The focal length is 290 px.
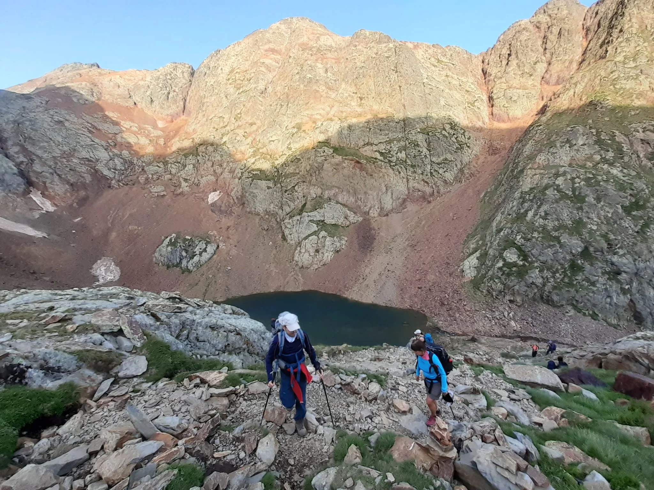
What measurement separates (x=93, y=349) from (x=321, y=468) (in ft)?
24.1

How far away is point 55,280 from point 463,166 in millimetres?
61769

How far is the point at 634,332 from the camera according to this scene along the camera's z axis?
23172 millimetres

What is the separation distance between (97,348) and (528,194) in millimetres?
40626

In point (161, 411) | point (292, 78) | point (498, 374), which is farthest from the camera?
point (292, 78)

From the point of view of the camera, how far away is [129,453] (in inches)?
196

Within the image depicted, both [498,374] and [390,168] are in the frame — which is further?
[390,168]

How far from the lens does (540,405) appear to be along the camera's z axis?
354 inches

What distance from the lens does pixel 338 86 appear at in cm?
5591

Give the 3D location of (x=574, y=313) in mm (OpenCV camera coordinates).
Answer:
(22075, 6098, 25500)

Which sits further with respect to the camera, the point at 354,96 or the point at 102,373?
the point at 354,96

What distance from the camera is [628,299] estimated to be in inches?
971

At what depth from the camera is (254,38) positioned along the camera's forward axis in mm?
67062

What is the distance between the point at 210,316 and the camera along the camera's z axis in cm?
1277

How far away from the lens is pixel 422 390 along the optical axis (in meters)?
8.75

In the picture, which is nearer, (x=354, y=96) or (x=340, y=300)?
(x=340, y=300)

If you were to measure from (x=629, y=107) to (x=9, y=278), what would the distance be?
76721mm

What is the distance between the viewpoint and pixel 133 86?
2628 inches

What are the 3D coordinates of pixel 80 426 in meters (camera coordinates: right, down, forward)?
(-5.23, 3.85, 6.08)

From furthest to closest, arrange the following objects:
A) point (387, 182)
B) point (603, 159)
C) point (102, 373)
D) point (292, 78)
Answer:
point (292, 78) → point (387, 182) → point (603, 159) → point (102, 373)

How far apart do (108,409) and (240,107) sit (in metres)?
62.7

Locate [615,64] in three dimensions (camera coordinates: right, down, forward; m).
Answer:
(39.32, -24.61, 39.03)

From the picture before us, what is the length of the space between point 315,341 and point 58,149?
56835 mm
